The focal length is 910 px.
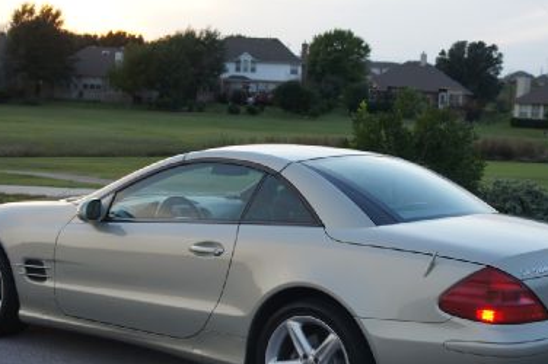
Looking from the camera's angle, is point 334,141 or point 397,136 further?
point 334,141

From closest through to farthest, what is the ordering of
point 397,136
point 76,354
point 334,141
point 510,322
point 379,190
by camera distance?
point 510,322 < point 379,190 < point 76,354 < point 397,136 < point 334,141

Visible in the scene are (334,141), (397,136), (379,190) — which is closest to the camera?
(379,190)

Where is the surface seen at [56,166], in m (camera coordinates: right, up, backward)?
(-6.22, 0.43, -26.22)

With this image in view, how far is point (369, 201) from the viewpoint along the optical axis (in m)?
4.92

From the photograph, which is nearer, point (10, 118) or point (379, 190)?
point (379, 190)

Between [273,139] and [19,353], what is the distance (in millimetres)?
42874

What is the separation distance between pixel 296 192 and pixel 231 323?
31.6 inches

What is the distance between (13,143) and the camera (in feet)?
119

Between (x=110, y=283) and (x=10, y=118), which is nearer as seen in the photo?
(x=110, y=283)

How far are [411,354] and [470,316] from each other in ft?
1.08

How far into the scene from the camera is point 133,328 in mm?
5461

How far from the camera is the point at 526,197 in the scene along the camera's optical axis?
1405 centimetres

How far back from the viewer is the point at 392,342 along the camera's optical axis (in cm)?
433

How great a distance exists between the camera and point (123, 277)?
5.49 metres

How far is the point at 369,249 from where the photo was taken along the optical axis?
4533mm

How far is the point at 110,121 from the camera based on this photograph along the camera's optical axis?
6696cm

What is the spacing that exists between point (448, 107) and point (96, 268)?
10684 millimetres

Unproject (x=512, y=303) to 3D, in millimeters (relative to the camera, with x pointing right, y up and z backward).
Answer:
(1117, -570, -4241)

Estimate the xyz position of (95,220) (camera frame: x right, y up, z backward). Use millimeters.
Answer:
(-1110, -241, -5688)

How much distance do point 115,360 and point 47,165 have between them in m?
21.6

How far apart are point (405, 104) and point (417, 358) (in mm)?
11917

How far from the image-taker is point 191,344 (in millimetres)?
5183
